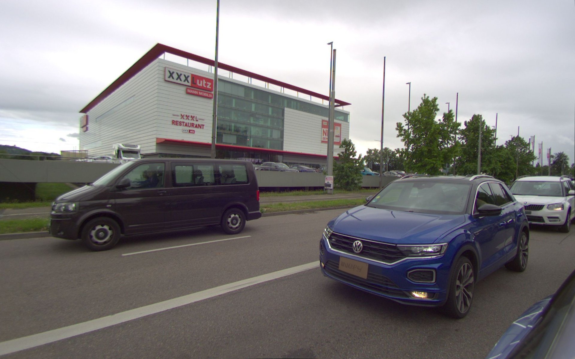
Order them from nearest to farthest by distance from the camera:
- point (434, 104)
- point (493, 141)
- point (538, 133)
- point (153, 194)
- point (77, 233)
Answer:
1. point (77, 233)
2. point (153, 194)
3. point (434, 104)
4. point (493, 141)
5. point (538, 133)

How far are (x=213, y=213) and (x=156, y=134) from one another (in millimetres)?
68508

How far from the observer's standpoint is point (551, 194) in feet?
29.9

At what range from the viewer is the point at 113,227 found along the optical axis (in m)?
6.18

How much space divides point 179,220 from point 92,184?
6.56 ft

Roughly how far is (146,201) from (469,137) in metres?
49.5

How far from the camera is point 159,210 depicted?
6692 mm

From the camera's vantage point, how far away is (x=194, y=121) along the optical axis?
7527cm

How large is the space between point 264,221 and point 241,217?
6.41 feet

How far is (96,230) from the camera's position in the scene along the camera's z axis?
238 inches

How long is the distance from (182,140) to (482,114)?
56.9 metres

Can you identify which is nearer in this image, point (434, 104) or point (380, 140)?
point (380, 140)

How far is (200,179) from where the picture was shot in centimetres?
771

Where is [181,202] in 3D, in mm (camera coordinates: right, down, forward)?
(-2388, 602, 6971)

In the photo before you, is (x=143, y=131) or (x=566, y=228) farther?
(x=143, y=131)

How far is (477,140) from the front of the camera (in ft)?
141

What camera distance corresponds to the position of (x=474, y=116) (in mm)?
43564

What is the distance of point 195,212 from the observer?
716 cm

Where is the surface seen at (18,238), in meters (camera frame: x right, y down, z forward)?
(-6.31, 1.42, 7.06)

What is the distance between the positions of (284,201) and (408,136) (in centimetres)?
2396

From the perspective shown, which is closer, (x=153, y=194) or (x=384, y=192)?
(x=384, y=192)

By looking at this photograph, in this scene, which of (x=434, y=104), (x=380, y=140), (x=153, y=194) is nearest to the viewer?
(x=153, y=194)

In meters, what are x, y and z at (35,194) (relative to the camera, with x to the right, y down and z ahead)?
(-24.80, 1.77, 29.76)
